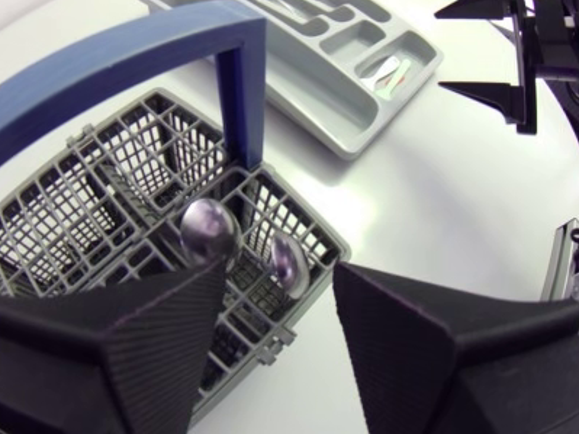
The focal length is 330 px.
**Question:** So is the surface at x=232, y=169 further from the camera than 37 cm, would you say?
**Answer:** No.

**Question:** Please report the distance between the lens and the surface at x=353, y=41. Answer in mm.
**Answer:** The surface at x=353, y=41 sits about 401 mm away.

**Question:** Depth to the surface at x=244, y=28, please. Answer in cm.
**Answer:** The depth is 8.9 cm.

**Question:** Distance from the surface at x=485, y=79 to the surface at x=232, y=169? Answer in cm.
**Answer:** 52.3 cm or so.

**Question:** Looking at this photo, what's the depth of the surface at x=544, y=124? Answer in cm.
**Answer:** It's about 45.3 cm away.

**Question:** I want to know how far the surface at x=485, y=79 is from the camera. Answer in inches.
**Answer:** Close to 18.3 in.

